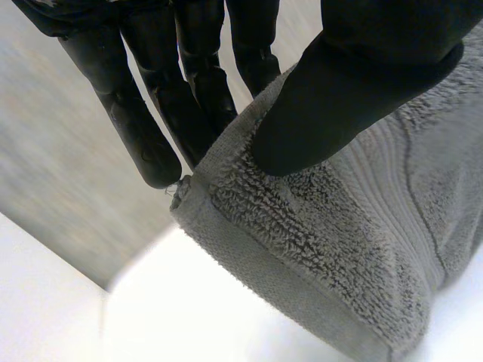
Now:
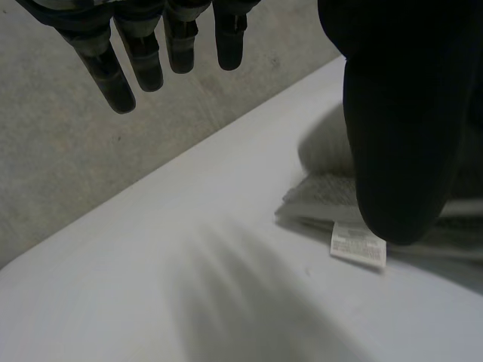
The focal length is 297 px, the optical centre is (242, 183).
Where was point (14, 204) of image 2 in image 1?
[115, 229]
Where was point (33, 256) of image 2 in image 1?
[139, 270]
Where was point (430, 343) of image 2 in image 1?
out of view
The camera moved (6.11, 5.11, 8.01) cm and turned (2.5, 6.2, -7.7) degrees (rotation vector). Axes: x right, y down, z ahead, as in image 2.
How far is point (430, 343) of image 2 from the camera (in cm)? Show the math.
Match in image 1: out of view, so can't triangulate
Depth by eye: about 15.7 cm
